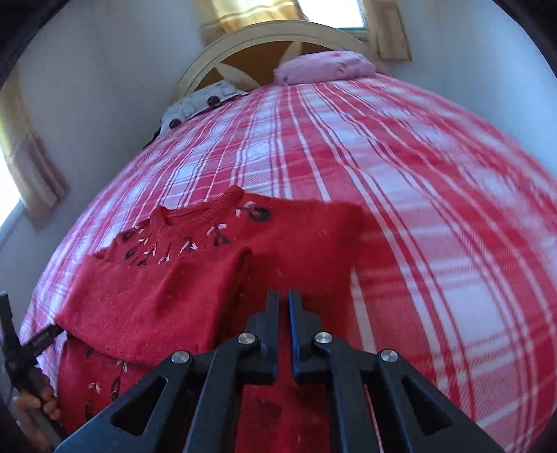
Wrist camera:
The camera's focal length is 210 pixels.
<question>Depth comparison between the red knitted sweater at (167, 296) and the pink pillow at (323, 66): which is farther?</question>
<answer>Farther: the pink pillow</answer>
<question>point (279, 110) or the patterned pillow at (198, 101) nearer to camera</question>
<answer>That's point (279, 110).</answer>
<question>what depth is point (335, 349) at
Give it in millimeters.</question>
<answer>Depth: 68 mm.</answer>
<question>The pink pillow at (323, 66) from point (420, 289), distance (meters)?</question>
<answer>They're about 1.217 m apart.</answer>
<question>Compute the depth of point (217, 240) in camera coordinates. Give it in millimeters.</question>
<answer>214 mm.</answer>
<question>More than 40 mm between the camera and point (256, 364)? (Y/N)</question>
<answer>Y.</answer>
